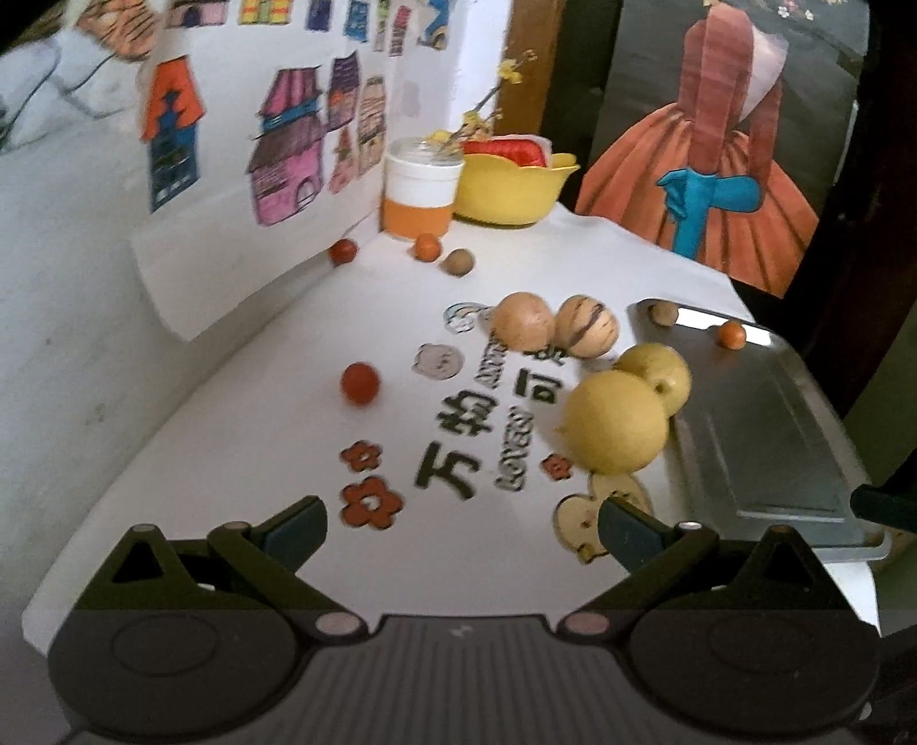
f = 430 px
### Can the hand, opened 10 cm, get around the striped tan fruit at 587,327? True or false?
True.

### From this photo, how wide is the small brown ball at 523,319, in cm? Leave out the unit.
4.7

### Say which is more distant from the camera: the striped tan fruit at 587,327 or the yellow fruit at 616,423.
striped tan fruit

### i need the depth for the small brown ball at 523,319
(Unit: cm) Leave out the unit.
30.0

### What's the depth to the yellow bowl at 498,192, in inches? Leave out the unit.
18.4

